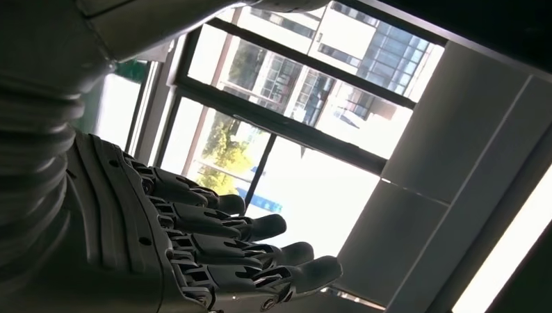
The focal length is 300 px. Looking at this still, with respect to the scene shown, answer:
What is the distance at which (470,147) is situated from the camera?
252.9 centimetres

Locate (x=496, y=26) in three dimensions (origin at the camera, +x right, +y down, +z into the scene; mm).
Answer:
(281, -165, 376)

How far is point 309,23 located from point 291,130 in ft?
3.367

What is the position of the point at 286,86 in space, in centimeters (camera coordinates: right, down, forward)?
(10.6, -68.4, 293.3)

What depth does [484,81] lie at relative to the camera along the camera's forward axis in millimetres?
2377

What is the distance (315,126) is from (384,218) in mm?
1097

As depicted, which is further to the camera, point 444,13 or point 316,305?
point 316,305

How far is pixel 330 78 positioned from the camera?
9.417ft

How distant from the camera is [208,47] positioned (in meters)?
2.843

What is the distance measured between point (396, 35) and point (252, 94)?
1.453 m

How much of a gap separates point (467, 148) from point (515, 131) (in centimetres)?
37.4

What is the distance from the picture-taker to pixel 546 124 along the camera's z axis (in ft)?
7.823

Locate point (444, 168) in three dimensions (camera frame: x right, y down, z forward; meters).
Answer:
(1.478, 0.106, 2.611)

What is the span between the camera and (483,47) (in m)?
0.395

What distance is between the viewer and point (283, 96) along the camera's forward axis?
9.694 feet

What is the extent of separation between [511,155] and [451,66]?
2.994ft

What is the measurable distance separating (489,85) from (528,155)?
2.268ft

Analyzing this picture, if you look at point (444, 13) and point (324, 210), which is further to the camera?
point (324, 210)

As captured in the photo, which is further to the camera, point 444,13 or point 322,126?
point 322,126

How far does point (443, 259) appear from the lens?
2.818m

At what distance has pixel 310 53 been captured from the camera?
9.414ft
